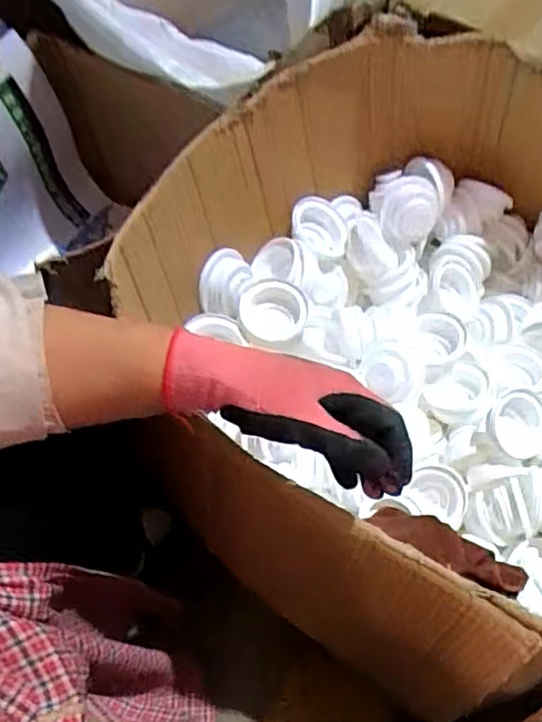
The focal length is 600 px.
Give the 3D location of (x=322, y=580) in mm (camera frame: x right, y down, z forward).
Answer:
(46, 197, 501)

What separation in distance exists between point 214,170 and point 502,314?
1.231ft

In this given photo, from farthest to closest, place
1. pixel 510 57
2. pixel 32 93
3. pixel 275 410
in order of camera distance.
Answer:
pixel 32 93 → pixel 510 57 → pixel 275 410

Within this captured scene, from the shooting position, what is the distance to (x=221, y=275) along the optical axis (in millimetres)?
704

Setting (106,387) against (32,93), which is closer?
(106,387)

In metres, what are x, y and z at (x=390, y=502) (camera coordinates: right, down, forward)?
(0.126, 0.150, 0.598)

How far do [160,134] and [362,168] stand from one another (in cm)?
28.9

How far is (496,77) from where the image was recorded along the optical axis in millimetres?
720

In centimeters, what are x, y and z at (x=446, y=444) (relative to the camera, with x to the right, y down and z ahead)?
(20.4, 10.1, 67.5)

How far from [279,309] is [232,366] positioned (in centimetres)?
31.5

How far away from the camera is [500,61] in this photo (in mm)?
701

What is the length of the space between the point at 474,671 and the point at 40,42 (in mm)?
947

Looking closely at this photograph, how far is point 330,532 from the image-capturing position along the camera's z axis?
1.433 ft

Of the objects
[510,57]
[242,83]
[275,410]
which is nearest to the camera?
[275,410]

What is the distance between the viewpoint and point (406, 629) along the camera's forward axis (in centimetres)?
44.5

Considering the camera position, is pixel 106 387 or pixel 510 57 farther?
pixel 510 57

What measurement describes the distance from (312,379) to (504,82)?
49.2cm

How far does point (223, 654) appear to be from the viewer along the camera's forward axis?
769mm

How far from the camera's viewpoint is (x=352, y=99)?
0.79 meters

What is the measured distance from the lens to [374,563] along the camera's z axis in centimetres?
42.2

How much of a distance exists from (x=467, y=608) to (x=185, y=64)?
685 millimetres

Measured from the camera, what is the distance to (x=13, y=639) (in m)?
0.40
